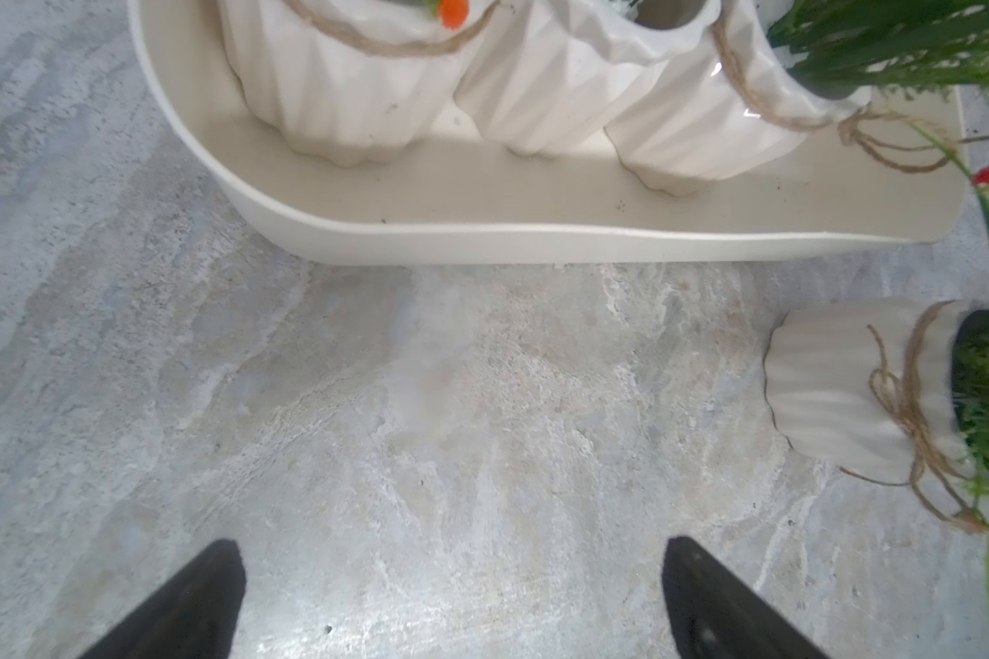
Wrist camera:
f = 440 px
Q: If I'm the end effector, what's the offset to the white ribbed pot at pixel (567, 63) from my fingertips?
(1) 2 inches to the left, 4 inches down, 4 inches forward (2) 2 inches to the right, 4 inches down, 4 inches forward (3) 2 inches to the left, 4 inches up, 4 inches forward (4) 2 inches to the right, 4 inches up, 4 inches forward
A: (4)
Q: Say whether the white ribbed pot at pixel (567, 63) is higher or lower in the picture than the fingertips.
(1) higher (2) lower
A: (1)
